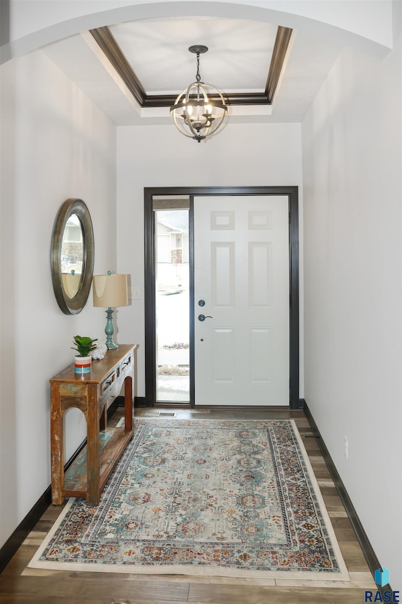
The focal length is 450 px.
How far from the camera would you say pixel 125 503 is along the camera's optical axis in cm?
270

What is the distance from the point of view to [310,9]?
1739mm

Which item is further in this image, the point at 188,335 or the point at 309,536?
the point at 188,335

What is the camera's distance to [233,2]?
5.65 feet

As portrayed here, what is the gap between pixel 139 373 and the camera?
4.52 meters

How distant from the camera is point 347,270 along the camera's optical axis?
8.55 feet

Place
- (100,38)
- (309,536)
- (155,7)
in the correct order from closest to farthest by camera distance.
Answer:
1. (155,7)
2. (309,536)
3. (100,38)

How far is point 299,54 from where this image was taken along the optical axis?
110 inches

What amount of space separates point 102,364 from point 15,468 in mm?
855

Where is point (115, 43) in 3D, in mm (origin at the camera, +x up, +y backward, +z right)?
(1703, -2982, -566)

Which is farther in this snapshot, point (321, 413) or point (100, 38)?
point (321, 413)

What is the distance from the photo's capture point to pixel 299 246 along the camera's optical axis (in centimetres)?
434

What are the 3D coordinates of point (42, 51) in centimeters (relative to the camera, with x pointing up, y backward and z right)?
(149, -270, -95)

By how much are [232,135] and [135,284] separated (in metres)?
1.71

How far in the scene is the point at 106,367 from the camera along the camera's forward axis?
9.57 ft

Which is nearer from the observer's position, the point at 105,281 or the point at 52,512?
the point at 52,512

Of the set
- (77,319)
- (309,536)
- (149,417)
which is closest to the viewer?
(309,536)

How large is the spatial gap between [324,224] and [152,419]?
2.29 m

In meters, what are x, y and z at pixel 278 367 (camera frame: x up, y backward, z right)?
(-0.64, -4.44, 0.76)

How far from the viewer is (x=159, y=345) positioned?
4602 mm

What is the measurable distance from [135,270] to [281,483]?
96.3 inches

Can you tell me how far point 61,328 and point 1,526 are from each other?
4.04 feet

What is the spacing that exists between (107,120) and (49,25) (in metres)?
2.36
